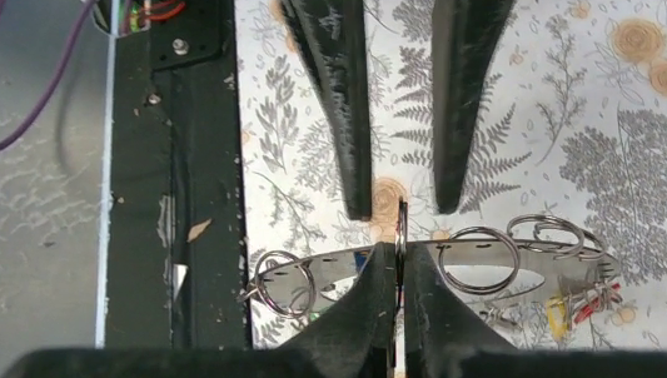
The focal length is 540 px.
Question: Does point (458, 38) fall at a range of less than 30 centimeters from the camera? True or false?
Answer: True

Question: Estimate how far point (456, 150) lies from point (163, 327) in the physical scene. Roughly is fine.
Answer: 36 centimeters

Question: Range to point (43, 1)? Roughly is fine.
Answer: 61 centimeters

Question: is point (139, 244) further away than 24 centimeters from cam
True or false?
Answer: True

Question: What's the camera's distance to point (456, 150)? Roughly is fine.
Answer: 14 centimeters

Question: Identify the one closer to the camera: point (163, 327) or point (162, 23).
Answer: Point (163, 327)

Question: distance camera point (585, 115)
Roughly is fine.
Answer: 39 centimeters

